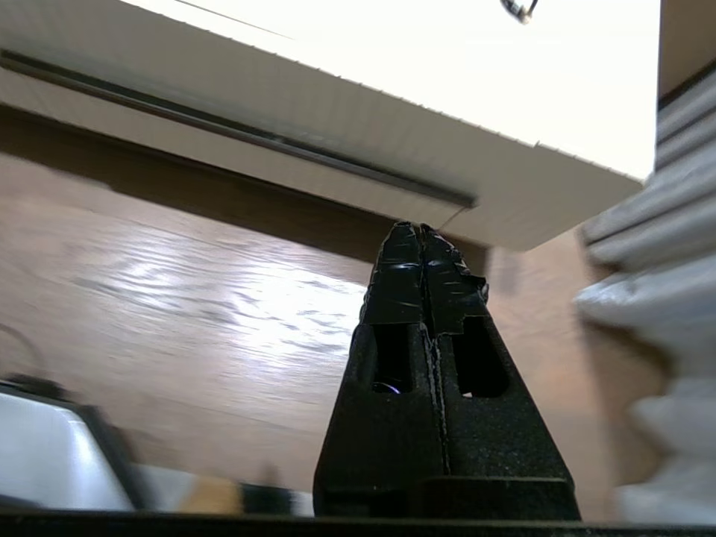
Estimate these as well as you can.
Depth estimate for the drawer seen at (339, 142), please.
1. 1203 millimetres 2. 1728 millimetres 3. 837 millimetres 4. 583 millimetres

4

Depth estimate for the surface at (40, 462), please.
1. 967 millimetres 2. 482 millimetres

2

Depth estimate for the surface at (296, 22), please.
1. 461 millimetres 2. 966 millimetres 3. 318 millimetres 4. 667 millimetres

1

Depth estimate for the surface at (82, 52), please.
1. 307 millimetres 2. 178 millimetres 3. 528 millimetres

3

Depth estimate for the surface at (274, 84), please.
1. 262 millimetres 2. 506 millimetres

2

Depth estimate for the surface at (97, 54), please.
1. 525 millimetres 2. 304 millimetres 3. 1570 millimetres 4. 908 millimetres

1

